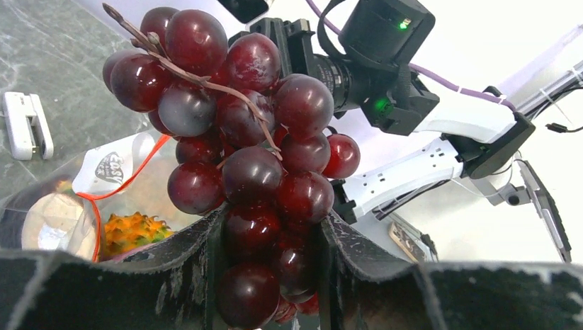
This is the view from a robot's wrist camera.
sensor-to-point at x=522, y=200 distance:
72.0 centimetres
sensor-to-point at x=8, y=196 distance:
35.2 centimetres
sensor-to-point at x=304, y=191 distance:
11.2 centimetres
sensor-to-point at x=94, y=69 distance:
56.0 centimetres
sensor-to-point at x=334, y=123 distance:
78.5 centimetres
